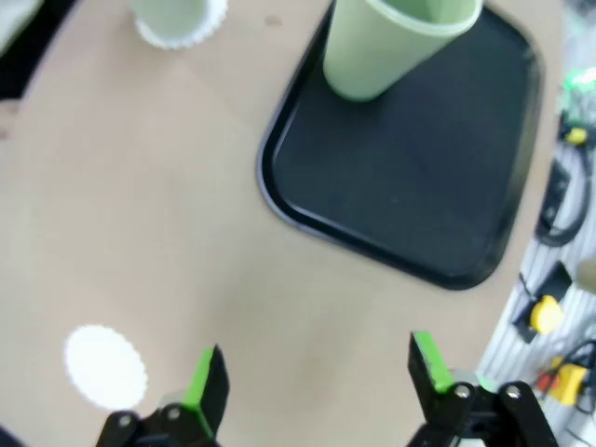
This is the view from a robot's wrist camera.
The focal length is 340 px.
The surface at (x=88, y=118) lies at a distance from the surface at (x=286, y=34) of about 21.7 cm.
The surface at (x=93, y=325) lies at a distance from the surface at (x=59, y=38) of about 32.7 cm.
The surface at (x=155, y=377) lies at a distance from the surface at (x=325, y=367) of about 17.3 cm.
